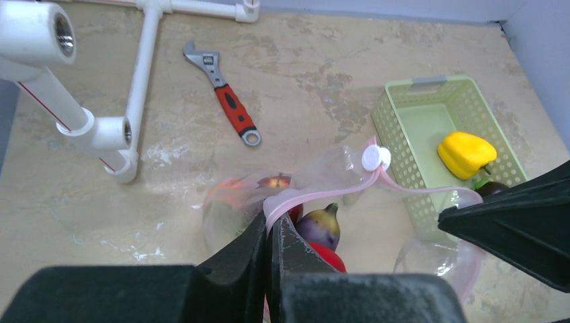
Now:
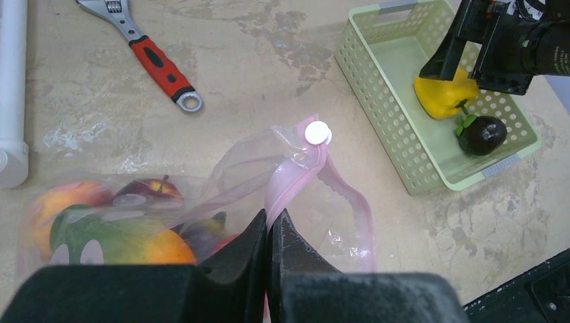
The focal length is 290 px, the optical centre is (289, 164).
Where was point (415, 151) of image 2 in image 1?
[426, 203]
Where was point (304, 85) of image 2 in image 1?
[341, 135]
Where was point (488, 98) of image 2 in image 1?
[501, 167]
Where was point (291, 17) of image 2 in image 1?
[339, 78]
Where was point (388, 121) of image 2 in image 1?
[407, 175]
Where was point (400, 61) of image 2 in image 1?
[427, 124]
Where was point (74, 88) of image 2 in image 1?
[172, 117]
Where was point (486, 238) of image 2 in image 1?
[486, 291]
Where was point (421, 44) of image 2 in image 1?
[449, 111]
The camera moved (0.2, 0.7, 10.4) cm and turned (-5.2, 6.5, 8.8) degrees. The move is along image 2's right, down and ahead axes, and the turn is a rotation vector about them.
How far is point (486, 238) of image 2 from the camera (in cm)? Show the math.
In image 1: (486, 291)
Lens distortion: small
With the camera's turn undone = (486, 291) rotated by (5.2, -6.5, -8.8) degrees = (450, 228)
Parallax in x = 450 - 486 = -36 px
Pixels from centre = 450 - 289 = 161 px
Depth = (focal length * move right - pixels from centre * move ahead) / parallax = (290 * 0.2 - 161 * 10.4) / (-36) = (58 - 1674.4) / (-36) = -1616.4 / (-36) = 44.9 cm
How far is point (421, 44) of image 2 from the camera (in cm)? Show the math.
In image 1: (449, 111)
Lens distortion: small
With the camera's turn undone = (449, 111) rotated by (5.2, -6.5, -8.8) degrees = (400, 66)
Parallax in y = 66 - 44 = 22 px
Pixels from centre = 66 - 164 = -98 px
Depth = (focal length * move down - pixels from centre * move ahead) / parallax = (290 * 0.7 - (-98) * 10.4) / 22 = (203 - (-1019.2)) / 22 = 1222.2 / 22 = 55.6 cm
